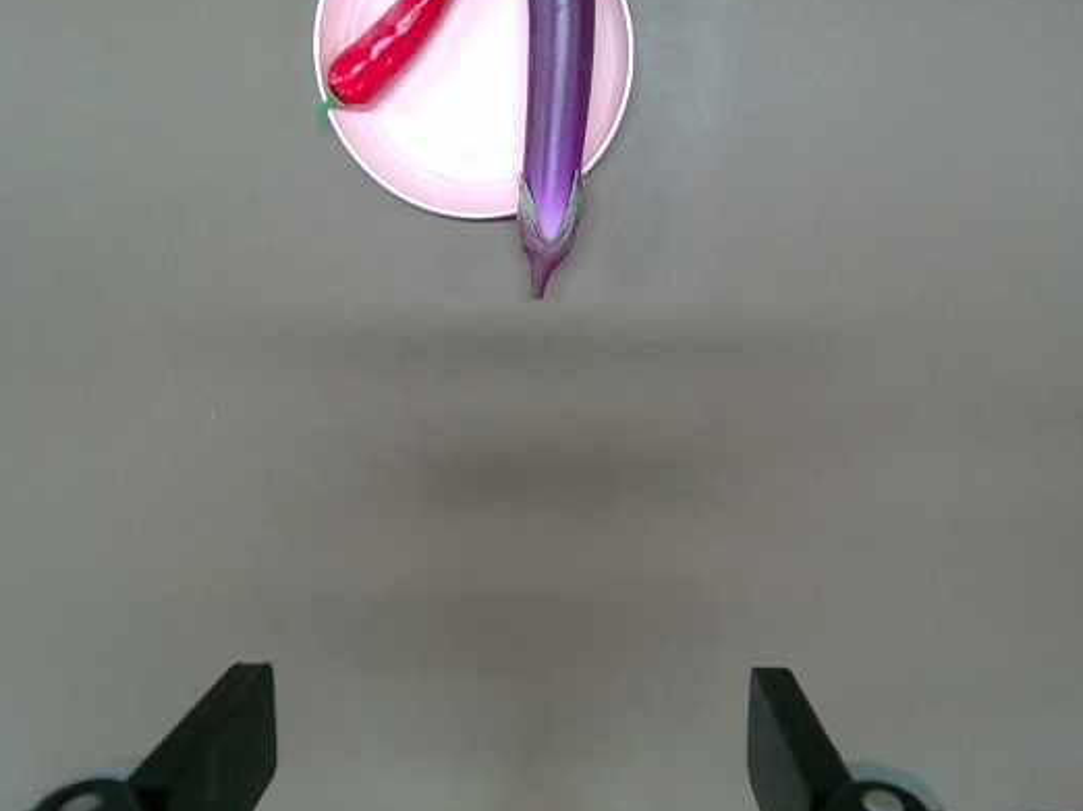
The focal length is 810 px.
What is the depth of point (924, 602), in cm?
60.1
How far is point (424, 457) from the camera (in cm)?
57.8
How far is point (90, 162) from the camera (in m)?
0.532
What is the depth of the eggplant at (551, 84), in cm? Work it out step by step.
Real span ≈ 3.6 cm
Endpoints: (528, 84), (591, 85)
Span in pixels = √((591 - 528)² + (85 - 84)²) = 63 px
Depth = focal length × real span / span in pixels = 810 × 3.6 / 63 = 46.3 cm
